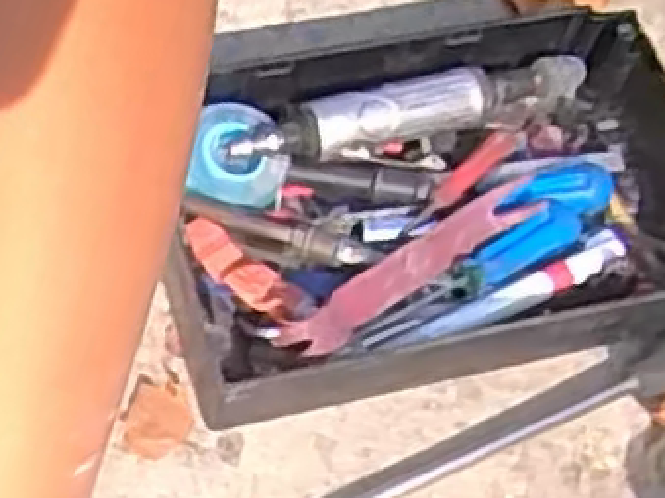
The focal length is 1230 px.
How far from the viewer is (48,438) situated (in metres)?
0.27

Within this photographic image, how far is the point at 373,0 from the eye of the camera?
0.77m

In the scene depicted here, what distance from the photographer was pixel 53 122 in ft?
0.76

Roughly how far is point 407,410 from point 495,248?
94mm

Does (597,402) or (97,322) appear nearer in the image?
(97,322)

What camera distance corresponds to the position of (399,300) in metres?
0.61

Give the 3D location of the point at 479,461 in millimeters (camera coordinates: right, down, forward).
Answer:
(73, 107, 626)

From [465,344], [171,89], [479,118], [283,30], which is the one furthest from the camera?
[283,30]

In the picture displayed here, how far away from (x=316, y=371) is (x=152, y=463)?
9.8 centimetres

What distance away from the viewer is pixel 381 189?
66.0cm

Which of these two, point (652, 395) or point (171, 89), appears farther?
point (652, 395)

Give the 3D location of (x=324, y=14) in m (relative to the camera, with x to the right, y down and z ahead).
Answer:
(-0.005, -0.141, 0.749)

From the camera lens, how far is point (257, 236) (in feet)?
2.08

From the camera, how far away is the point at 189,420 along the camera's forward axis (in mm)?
612

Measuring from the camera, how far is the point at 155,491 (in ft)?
1.95

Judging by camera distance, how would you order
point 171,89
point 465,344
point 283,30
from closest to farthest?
point 171,89
point 465,344
point 283,30

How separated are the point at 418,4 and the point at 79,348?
546 millimetres

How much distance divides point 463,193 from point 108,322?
41.3 cm

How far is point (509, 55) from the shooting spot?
690mm

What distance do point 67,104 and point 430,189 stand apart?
437 mm

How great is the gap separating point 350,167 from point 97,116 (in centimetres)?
42.7

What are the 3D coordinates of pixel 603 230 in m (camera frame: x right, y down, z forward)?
(0.137, -0.009, 0.650)

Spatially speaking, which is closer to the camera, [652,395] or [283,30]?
[652,395]
